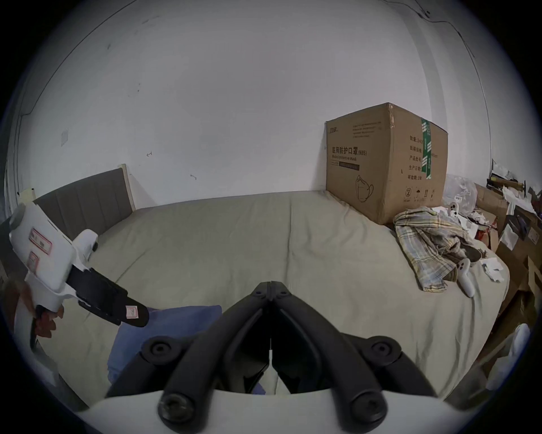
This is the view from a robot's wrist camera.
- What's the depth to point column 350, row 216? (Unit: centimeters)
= 65.5
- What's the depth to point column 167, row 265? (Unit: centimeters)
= 38.9
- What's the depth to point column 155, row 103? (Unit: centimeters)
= 74.0
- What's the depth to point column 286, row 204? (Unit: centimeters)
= 82.4
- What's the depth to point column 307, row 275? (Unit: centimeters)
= 35.1
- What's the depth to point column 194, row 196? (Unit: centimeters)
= 104.0
